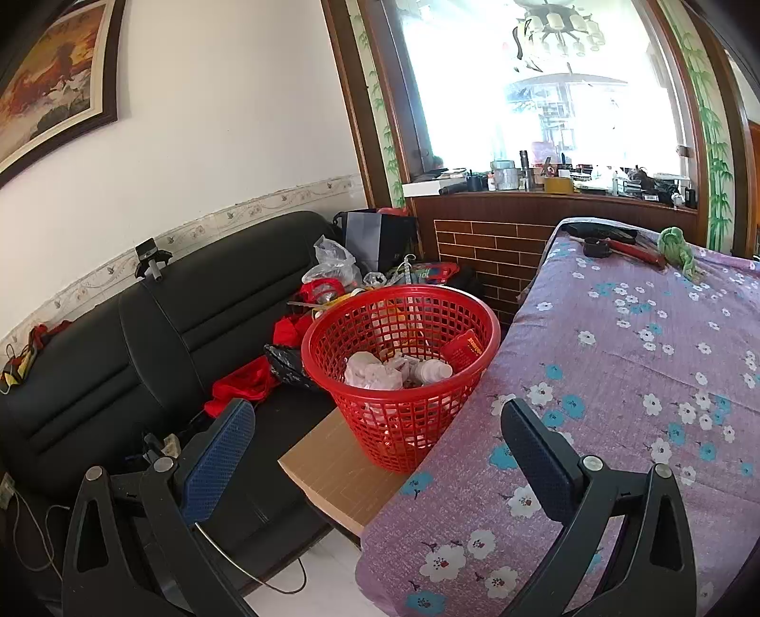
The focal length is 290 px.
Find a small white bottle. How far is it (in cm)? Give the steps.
Location: (430, 369)
Edges: (414, 374), (452, 367)
Apparent size = sqrt((452 - 414)^2 + (374 - 367)^2) = 39 px
Real size ≈ 4.4 cm
Depth = focal length * real size / apparent size = 290 * 4.4 / 39 = 32.7 cm
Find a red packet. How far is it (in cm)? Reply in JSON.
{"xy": [463, 350], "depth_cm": 31.3}
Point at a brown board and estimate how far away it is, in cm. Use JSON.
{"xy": [333, 468], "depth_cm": 35.5}
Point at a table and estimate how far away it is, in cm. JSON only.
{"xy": [618, 380], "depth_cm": 20.0}
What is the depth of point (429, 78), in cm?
104.5
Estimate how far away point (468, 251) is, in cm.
113.3
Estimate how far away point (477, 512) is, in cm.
14.2
